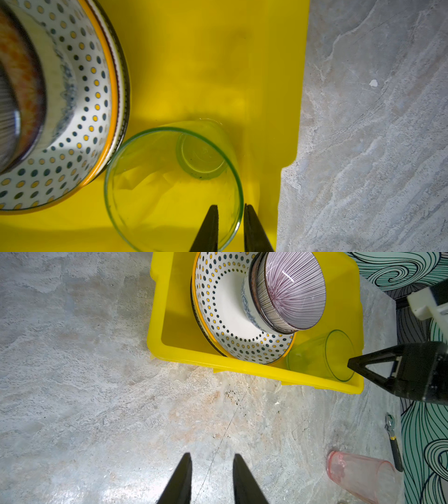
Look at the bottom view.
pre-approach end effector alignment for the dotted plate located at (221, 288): 2.1cm right, then 6.9cm up
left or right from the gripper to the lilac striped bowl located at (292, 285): Right
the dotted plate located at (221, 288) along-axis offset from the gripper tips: 23.0cm
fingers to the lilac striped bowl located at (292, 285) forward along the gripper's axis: 22.2cm
